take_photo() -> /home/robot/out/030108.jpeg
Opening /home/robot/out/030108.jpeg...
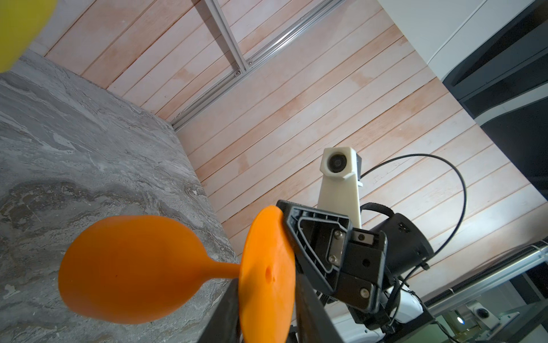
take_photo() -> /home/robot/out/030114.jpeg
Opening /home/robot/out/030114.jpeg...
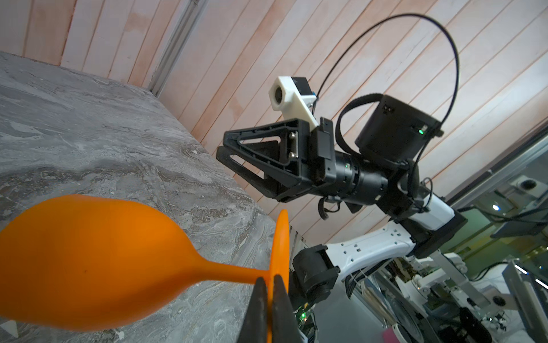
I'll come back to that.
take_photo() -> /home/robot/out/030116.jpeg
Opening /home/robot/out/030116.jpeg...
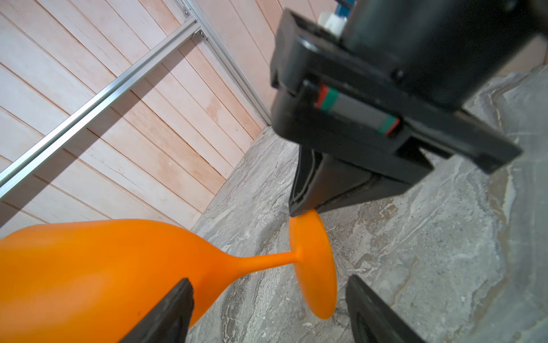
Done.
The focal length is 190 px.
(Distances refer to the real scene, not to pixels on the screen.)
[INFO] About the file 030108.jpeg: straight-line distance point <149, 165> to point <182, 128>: 34.0 cm
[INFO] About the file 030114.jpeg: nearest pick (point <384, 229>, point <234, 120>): Point <384, 229>
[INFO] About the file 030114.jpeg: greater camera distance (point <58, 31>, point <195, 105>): Point <195, 105>
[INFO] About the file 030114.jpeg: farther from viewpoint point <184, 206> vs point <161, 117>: Point <161, 117>
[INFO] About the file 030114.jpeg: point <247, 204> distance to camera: 63.3 cm
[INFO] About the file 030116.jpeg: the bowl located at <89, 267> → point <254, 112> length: 70.2 cm
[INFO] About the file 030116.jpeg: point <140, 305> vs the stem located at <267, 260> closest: Point <140, 305>
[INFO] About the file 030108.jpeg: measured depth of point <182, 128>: 82.2 cm
